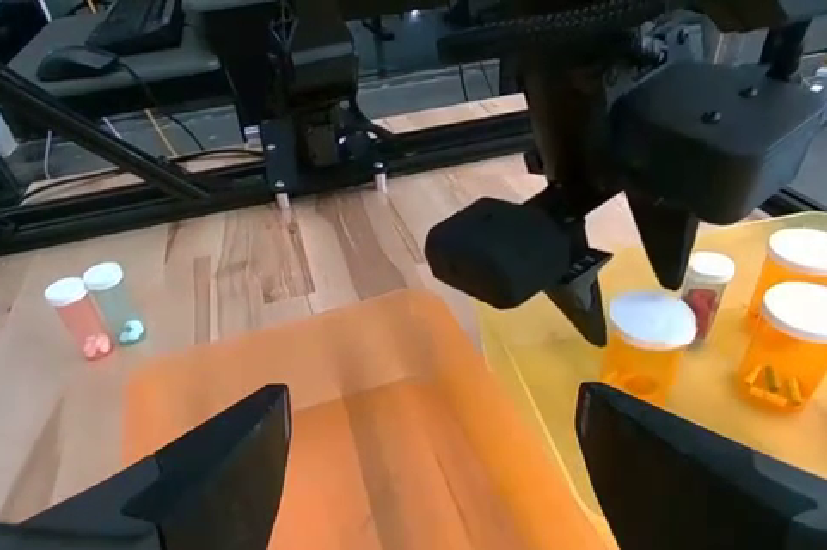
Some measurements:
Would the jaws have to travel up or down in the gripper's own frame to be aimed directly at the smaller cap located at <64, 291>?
down

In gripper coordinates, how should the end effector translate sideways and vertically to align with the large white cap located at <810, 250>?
238 millimeters right / 26 millimeters down

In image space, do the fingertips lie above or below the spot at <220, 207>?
below

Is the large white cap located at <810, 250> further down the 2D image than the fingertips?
no

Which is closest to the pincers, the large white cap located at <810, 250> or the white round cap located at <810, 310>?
the white round cap

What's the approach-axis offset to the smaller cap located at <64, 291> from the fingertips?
approximately 270 millimeters

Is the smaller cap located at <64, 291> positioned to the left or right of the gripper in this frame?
left

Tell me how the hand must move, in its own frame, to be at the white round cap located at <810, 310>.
208 millimeters right / 46 millimeters down / 177 millimeters forward

